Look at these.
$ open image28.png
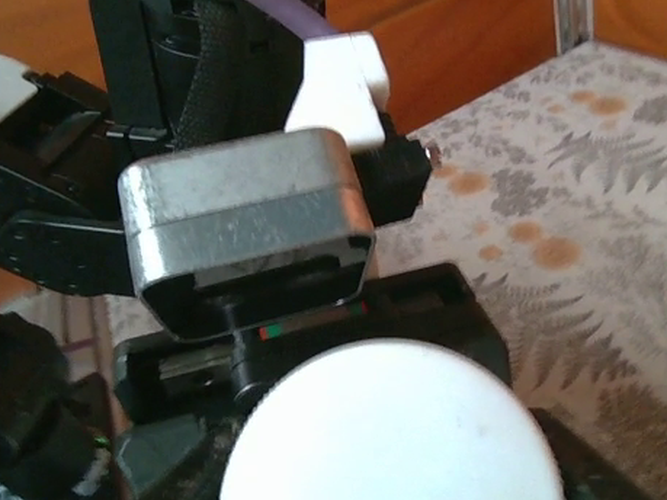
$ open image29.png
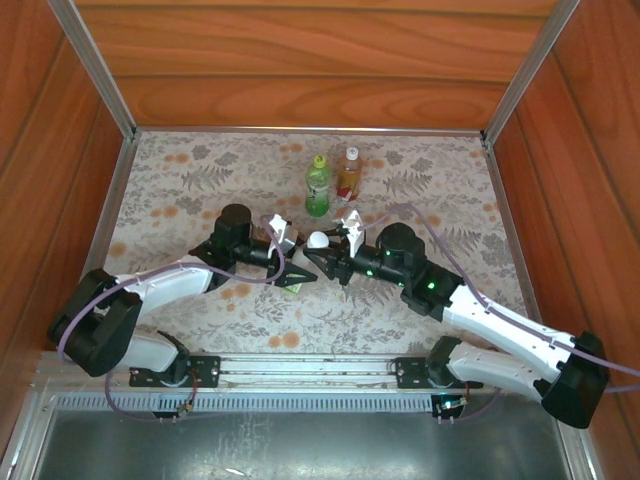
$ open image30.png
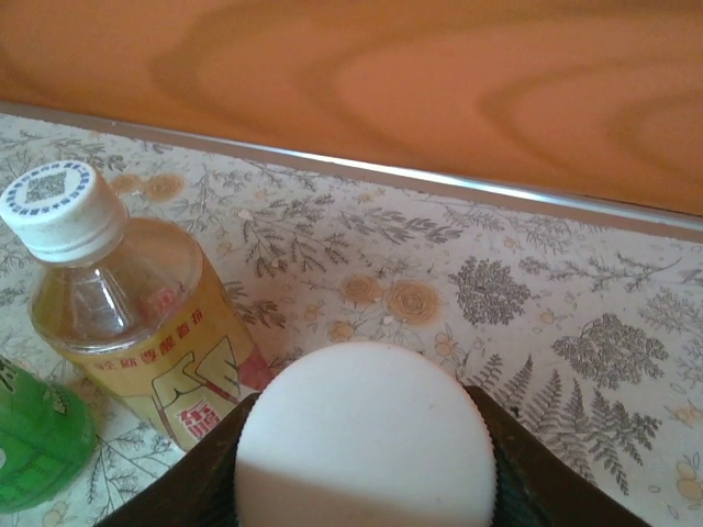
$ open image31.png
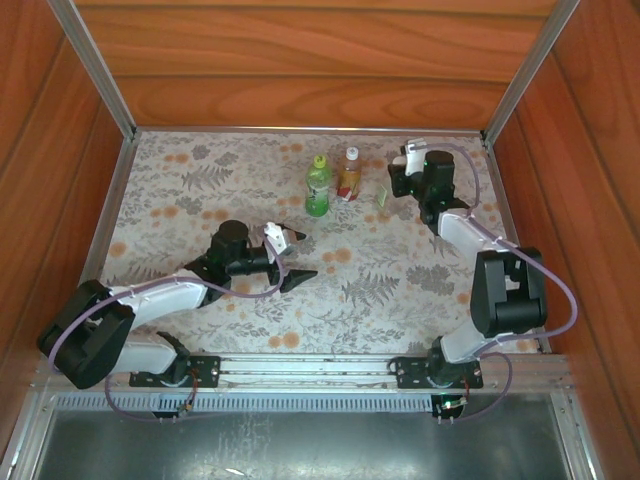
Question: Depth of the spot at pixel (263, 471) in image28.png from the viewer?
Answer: 6.9 cm

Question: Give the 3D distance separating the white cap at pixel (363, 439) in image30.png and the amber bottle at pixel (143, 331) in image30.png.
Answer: 11.4 cm

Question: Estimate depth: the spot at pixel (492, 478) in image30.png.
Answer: 6.6 cm

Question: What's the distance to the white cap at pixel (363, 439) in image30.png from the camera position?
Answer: 6.6 cm

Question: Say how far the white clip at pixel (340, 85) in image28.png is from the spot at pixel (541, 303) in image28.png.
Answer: 37.3 cm

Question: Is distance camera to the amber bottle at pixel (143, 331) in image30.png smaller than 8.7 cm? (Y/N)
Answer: N

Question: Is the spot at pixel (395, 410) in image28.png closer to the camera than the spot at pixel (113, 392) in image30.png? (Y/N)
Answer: Y

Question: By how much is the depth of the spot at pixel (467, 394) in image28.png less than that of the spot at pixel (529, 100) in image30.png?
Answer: 27.9 cm

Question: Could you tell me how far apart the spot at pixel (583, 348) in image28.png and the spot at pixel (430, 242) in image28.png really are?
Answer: 18.6 cm

